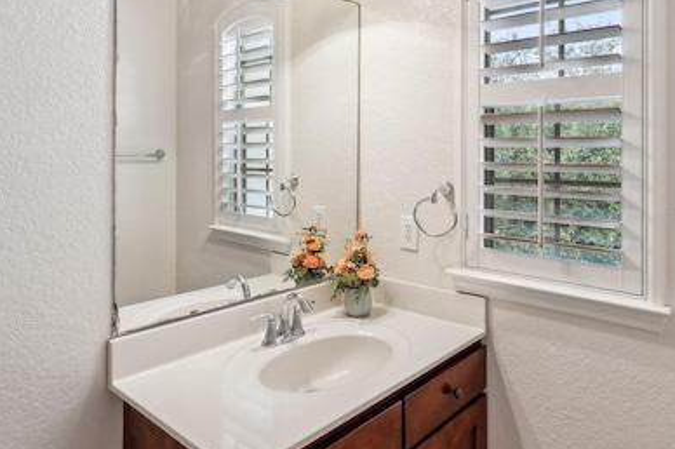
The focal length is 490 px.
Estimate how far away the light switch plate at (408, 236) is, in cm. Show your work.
Edges: (410, 215), (410, 252)
Actual span ~ 12.6 cm
Apparent span = 252 - 215 = 37 px
Distance from the camera = focal length * actual span / apparent span = 490 * 12.6 / 37 = 166.9 cm
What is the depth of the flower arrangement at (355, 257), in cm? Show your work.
Edges: (357, 228), (357, 291)
Actual span ~ 20.7 cm
Apparent span = 291 - 228 = 63 px
Distance from the camera = focal length * actual span / apparent span = 490 * 20.7 / 63 = 161.0 cm
